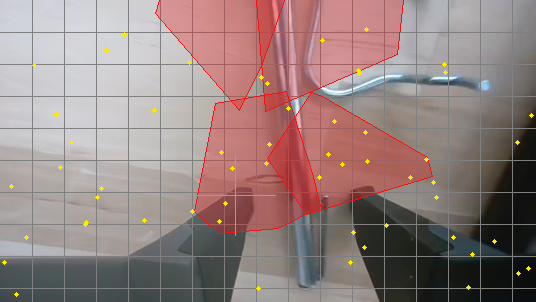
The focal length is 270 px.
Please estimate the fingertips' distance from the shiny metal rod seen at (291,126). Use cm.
~3.4 cm
